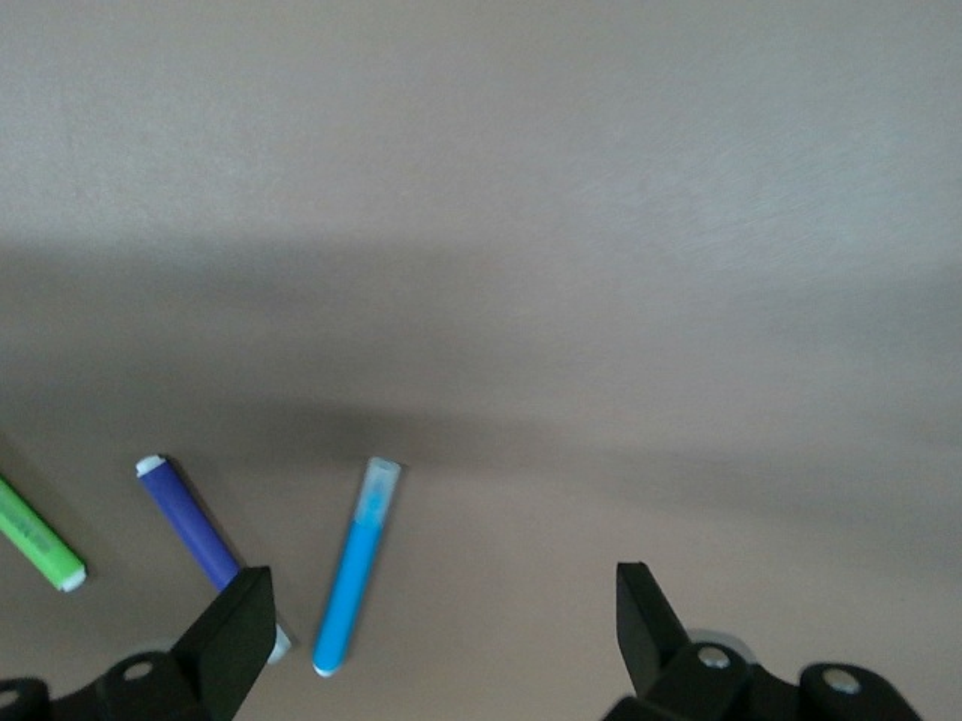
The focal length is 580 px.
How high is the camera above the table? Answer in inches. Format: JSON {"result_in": 11.2}
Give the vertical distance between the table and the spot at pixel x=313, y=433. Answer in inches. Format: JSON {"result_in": 0.0}
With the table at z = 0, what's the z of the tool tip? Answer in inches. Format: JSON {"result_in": 5.4}
